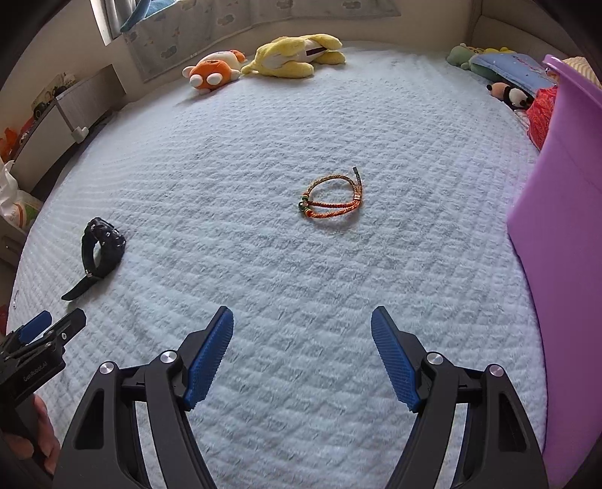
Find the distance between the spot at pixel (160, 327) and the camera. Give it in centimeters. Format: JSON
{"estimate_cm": 15.9}
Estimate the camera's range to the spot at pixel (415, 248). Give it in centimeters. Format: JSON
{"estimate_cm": 17.2}
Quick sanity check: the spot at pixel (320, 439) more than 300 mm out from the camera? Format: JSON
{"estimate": false}
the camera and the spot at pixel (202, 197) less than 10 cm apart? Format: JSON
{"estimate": false}
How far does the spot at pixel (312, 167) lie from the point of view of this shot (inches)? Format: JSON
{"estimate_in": 9.1}
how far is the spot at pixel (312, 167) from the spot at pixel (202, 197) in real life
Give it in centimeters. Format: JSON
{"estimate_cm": 12.3}
